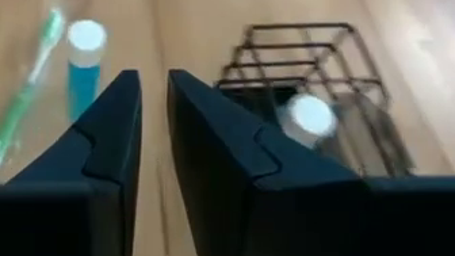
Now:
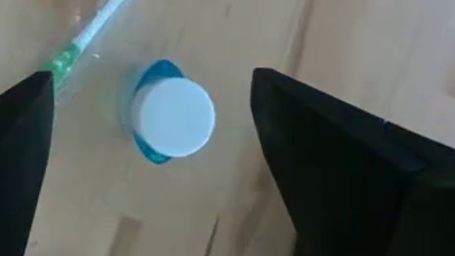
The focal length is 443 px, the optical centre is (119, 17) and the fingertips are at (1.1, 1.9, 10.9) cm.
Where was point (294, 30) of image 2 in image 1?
[153, 33]
